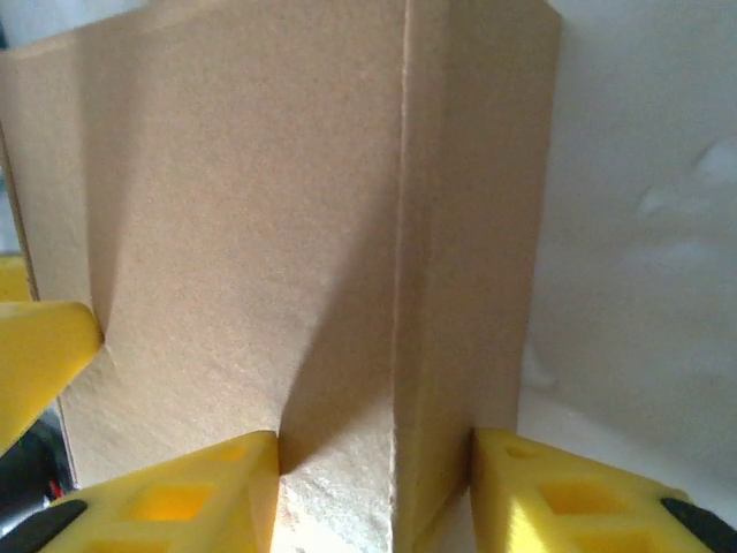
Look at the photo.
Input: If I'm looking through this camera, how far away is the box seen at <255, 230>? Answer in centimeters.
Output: 8.1 cm
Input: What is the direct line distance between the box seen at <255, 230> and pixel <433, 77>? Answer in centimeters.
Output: 4.0 cm
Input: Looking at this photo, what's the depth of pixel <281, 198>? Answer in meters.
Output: 0.075 m
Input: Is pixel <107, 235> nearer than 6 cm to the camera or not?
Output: no
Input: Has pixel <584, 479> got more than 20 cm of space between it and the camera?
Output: no
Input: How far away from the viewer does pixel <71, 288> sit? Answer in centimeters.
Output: 13.3 cm
